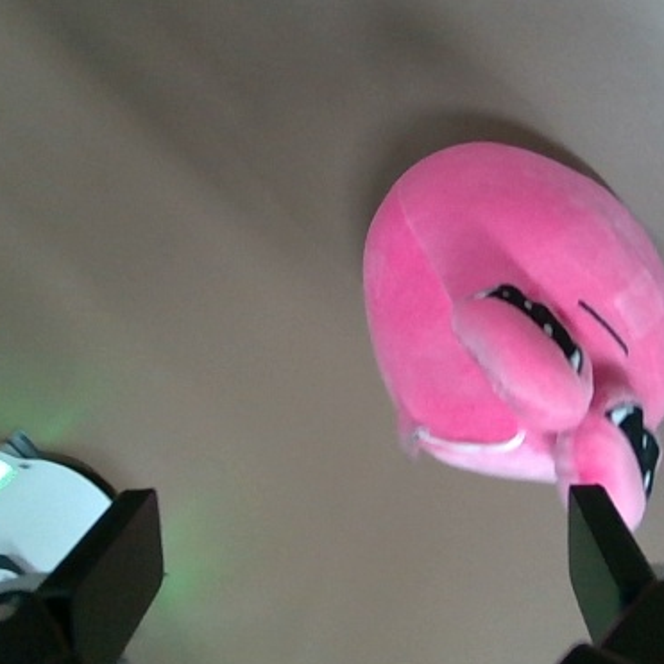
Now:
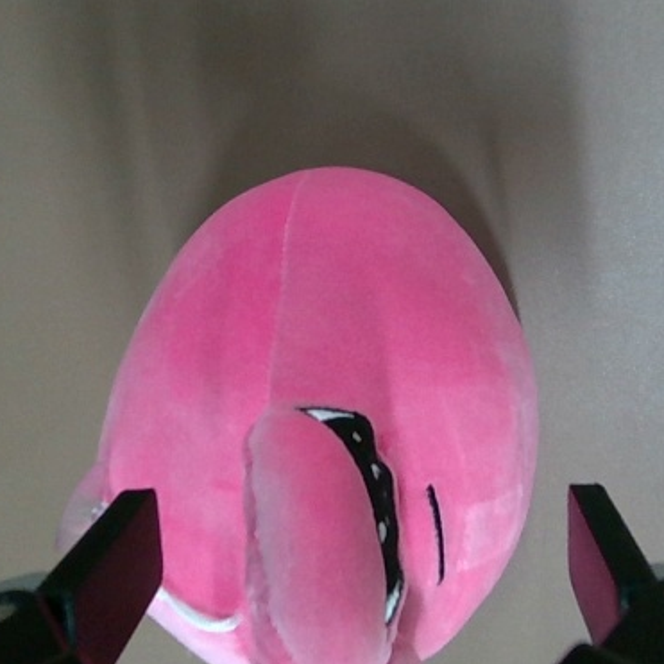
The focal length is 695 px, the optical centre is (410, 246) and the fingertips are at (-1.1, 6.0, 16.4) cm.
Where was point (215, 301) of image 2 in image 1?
[398, 284]
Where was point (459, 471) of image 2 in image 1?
[590, 282]
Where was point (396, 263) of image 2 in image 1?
[478, 195]
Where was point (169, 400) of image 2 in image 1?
[410, 350]
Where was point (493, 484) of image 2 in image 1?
[620, 277]
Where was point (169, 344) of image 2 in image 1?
[390, 324]
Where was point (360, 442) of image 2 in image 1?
[510, 296]
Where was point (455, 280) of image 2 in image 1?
[521, 179]
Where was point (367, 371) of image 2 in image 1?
[498, 262]
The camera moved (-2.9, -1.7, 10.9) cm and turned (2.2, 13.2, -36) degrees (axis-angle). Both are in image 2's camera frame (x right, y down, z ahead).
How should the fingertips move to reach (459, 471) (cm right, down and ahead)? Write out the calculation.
Match in image 1: (590, 282)
Lens distortion: small
Corrected for the turn = (590, 282) rotated by (-2.2, -13.2, 36) degrees = (375, 355)
Parallax in y = 355 - 471 = -116 px
Pixels from centre = 355 - 246 = 109 px
Depth = (focal length * move down - pixels from centre * move ahead) / parallax = (695 * (-1.7) - 109 * 10.9) / (-116) = (-1181.5 - 1188.1) / (-116) = -2369.6 / (-116) = 20.4 cm
Right of the camera = (x - centre x) * depth / focal length = (459 - 410) * 20.4 / 695 = 1.4 cm
Down from the camera = (y - centre y) * depth / focal length = (471 - 246) * 20.4 / 695 = 6.6 cm
From the fingertips = (right, down, depth) - fingertips = (1.4, 6.6, 20.4) - (-1.1, 6.0, 16.4) = (2.5, 0.6, 4.0) cm
Would closing now pinch that exact spot? no
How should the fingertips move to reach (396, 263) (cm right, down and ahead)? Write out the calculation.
Match in image 1: (478, 195)
Lens distortion: small
Corrected for the turn = (478, 195) rotated by (-2.2, -13.2, 36) degrees = (336, 221)
Parallax in x = 336 - 396 = -60 px
Pixels from centre = 336 - 410 = -74 px
Depth = (focal length * move right - pixels from centre * move ahead) / parallax = (695 * (-2.9) - (-74) * 10.9) / (-60) = (-2015.5 - (-806.6)) / (-60) = -1208.9 / (-60) = 20.1 cm
Right of the camera = (x - centre x) * depth / focal length = (396 - 410) * 20.1 / 695 = -0.4 cm
Down from the camera = (y - centre y) * depth / focal length = (263 - 246) * 20.1 / 695 = 0.5 cm
From the fingertips = (right, down, depth) - fingertips = (-0.4, 0.5, 20.1) - (-1.1, 6.0, 16.4) = (0.7, -5.5, 3.7) cm
Would closing now pinch that exact spot? no
